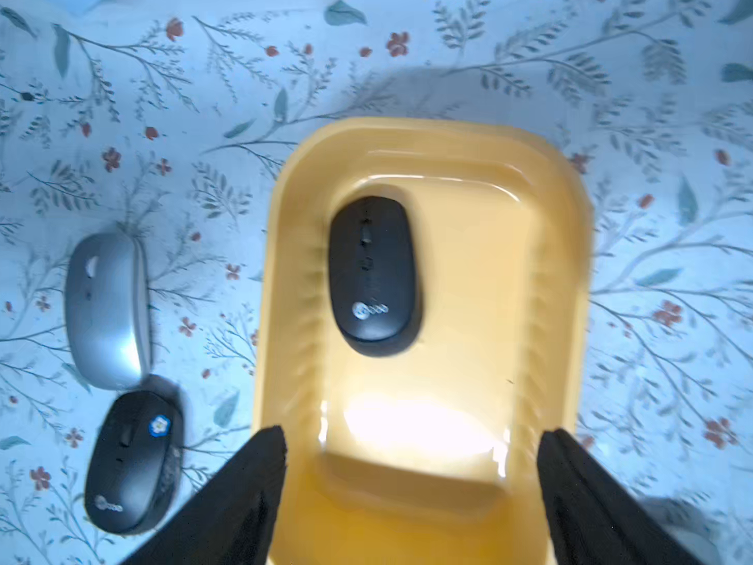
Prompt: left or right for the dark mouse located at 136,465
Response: left

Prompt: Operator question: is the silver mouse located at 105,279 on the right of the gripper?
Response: no

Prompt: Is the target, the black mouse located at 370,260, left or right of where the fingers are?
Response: left

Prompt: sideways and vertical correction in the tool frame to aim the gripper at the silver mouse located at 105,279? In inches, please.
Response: left by 8.9 inches; down by 1.7 inches

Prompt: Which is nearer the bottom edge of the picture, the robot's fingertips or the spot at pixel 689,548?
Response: the spot at pixel 689,548

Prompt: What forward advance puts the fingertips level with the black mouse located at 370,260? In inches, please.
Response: 5.1 inches

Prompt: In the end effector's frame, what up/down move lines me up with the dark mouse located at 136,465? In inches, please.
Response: down by 5.9 inches

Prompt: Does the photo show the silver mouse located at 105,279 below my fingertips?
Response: no

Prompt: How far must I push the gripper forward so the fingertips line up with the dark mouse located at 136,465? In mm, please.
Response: 93 millimeters

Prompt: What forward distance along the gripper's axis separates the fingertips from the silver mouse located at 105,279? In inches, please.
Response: 6.0 inches

